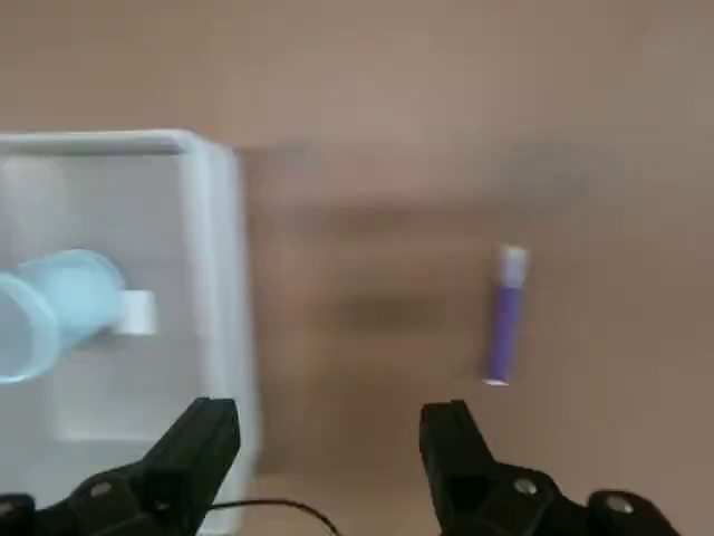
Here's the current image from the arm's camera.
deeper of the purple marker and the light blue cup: The purple marker.
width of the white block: 3.2cm.
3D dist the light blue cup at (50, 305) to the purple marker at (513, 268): 37.5cm.
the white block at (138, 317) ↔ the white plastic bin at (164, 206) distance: 11.4cm.
